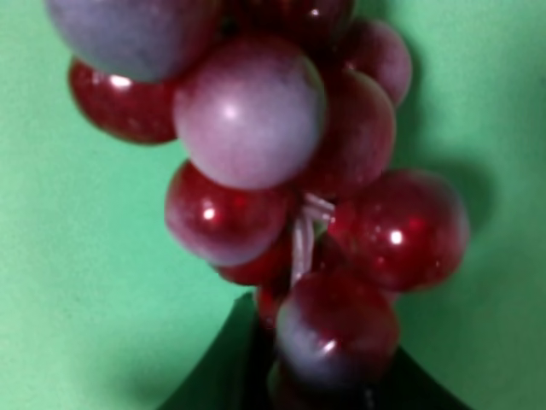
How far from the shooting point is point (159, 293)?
117 mm

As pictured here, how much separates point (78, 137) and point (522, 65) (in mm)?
93

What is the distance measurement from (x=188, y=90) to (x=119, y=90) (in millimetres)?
13

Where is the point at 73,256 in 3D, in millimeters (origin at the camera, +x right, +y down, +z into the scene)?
(-44, 12, 116)

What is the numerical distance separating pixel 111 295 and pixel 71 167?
30 millimetres

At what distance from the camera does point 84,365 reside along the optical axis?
12.1cm

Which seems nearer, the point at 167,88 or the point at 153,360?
the point at 167,88

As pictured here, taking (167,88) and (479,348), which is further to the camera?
(479,348)

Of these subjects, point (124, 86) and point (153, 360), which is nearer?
point (124, 86)

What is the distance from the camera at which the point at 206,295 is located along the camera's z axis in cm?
11.6

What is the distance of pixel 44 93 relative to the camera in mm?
110

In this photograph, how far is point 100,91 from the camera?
0.084 meters

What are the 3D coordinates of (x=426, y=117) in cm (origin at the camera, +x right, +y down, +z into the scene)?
(3.2, -1.7, 10.7)

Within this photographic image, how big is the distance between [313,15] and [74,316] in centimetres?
8.3

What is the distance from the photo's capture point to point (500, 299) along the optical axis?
113 millimetres

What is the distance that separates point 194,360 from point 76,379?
28mm

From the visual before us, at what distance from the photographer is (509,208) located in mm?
109

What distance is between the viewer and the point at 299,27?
0.287 feet

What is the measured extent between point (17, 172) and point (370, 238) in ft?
0.252

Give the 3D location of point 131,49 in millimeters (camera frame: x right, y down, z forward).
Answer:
(-19, -20, 71)

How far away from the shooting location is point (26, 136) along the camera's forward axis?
0.112 meters
